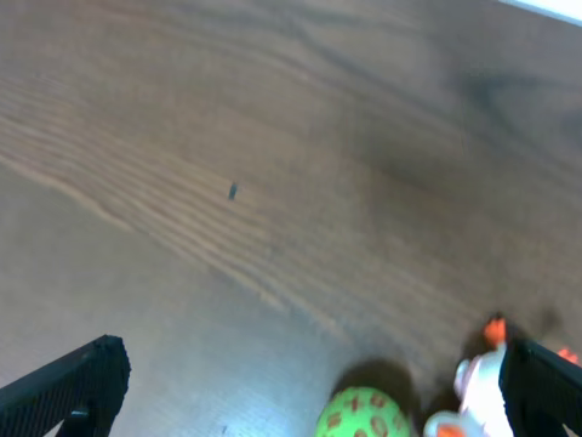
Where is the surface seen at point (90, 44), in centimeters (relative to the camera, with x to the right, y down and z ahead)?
(-21.5, -18.7, 42.8)

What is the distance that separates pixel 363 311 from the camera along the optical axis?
321 millimetres

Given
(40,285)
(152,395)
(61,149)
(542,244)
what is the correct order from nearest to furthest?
(542,244), (152,395), (40,285), (61,149)

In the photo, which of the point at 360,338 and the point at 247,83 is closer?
the point at 360,338

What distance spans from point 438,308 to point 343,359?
87 mm

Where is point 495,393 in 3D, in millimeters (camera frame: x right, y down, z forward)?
(135, 116, 252)

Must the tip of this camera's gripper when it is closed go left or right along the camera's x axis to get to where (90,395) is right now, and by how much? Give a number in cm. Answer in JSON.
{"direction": "left", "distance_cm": 4.5}

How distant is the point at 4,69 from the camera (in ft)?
1.435

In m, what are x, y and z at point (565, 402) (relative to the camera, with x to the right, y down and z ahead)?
(0.052, 0.035, 0.072)

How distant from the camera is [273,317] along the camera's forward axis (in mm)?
331

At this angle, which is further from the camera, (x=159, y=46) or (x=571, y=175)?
(x=159, y=46)

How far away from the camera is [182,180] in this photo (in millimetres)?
373

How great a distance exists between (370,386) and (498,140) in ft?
0.773

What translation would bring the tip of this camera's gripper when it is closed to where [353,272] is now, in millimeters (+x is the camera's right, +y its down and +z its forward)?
(50, 11, 234)

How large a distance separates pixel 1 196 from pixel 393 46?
41.1 cm

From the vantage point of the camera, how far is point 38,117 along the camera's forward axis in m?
0.416

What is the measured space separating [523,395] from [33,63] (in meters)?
0.523

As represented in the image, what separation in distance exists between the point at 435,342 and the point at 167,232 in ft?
0.816

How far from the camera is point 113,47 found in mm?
423

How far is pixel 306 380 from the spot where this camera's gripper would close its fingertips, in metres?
0.240

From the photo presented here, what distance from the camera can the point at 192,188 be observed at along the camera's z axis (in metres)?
0.370

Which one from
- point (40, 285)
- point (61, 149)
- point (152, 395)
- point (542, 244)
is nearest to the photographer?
point (542, 244)

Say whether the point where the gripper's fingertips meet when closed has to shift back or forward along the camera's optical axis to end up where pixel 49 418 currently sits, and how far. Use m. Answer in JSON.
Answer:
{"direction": "back", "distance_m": 0.023}

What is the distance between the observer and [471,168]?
33.4 centimetres

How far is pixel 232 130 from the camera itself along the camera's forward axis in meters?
0.378

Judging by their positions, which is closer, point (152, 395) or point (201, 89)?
point (152, 395)

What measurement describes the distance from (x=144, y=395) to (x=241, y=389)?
0.273 feet
